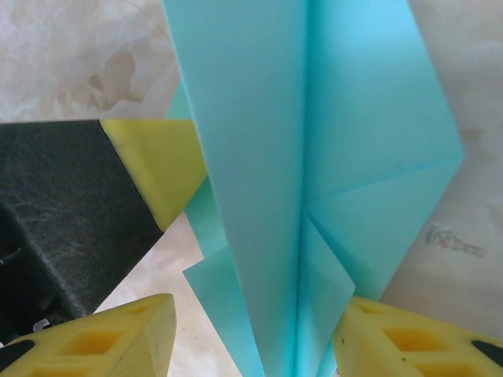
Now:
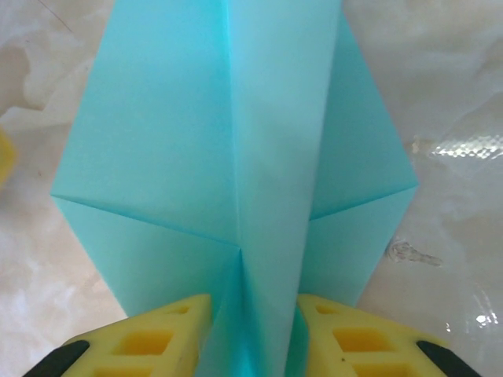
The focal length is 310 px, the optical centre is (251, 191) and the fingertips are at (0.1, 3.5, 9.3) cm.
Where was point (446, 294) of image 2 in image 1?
[489, 286]
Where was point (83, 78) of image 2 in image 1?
[174, 73]
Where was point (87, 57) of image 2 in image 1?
[177, 58]
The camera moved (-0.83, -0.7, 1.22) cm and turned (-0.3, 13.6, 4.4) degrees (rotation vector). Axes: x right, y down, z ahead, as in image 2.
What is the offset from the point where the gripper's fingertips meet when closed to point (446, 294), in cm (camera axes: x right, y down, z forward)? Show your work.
Same point in image 1: (489, 286)
Lens distortion: small
Corrected for the turn = (489, 286) rotated by (0.3, -13.6, -4.4) degrees = (394, 258)
Parallax in x = 394 - 446 = -52 px
Pixels from centre = 394 - 251 = 143 px
Depth = (focal length * move right - pixels from centre * move ahead) / parallax = (310 * (-0.83) - 143 * 1.22) / (-52) = (-257.3 - 174.46) / (-52) = -431.76 / (-52) = 8.3 cm
Right of the camera = (x - centre x) * depth / focal length = (446 - 251) * 8.3 / 310 = 5.2 cm
Down from the camera = (y - centre y) * depth / focal length = (294 - 191) * 8.3 / 310 = 2.8 cm
From the fingertips = (right, down, depth) - fingertips = (5.2, 2.8, 8.3) - (0.1, 3.5, 9.3) = (5.1, -0.7, -1.0) cm
Is that point where the fingertips would close? no
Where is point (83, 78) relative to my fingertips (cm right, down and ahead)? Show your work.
Same point in image 1: (174, 73)
Lens distortion: small
Corrected for the turn = (174, 73) rotated by (0.3, -13.6, -4.4) degrees = (79, 69)
Parallax in y = 69 - 78 = -9 px, too small to triangulate
Depth by eye: about 11.0 cm
Right of the camera = (x - centre x) * depth / focal length = (83 - 251) * 11.0 / 310 = -6.0 cm
Down from the camera = (y - centre y) * depth / focal length = (78 - 191) * 11.0 / 310 = -4.0 cm
From the fingertips = (right, down, depth) - fingertips = (-6.0, -4.0, 11.0) - (0.1, 3.5, 9.3) = (-6.1, -7.5, 1.7) cm
Is that point where the fingertips would close? no
